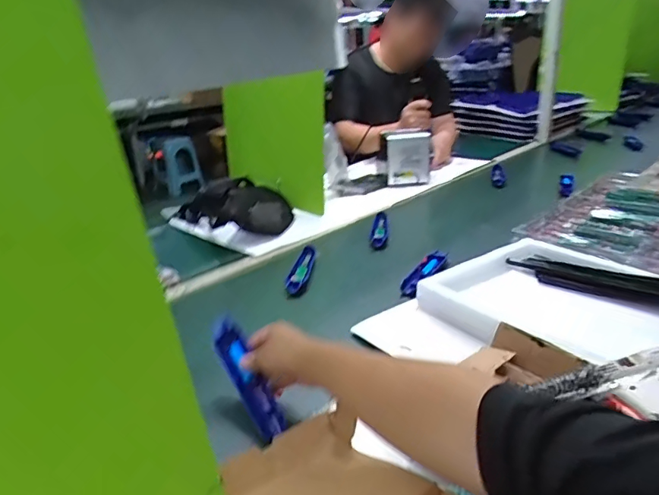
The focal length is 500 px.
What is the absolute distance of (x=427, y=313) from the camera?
754 millimetres

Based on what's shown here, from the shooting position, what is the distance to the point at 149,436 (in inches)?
16.18

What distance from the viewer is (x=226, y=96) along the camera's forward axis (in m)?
1.182

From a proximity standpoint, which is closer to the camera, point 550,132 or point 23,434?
point 23,434

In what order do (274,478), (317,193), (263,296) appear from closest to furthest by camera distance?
(274,478) < (263,296) < (317,193)

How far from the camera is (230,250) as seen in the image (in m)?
1.069

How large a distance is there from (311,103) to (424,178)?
461mm

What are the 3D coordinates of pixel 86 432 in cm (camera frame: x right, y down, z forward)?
(-19.2, 14.6, 39.9)

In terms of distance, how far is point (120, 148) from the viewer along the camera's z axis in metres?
0.282

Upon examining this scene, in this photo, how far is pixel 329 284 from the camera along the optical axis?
91.9 cm

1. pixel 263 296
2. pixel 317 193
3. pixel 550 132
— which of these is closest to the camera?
pixel 263 296

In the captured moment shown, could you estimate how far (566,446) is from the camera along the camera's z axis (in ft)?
0.955

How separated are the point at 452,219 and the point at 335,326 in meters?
0.479

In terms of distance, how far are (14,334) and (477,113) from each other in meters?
1.647

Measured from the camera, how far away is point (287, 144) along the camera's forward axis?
1.173 m

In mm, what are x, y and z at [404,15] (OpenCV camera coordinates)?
(229, -712, 1544)

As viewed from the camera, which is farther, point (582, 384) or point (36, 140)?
point (582, 384)

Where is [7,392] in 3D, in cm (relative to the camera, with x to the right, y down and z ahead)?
(-24.9, 11.2, 38.9)

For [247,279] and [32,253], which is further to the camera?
[247,279]

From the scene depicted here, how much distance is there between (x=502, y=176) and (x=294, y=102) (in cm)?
59.2

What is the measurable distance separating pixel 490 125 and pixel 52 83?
5.378 ft

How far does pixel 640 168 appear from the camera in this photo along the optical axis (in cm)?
151.1

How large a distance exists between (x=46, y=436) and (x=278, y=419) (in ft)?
0.792
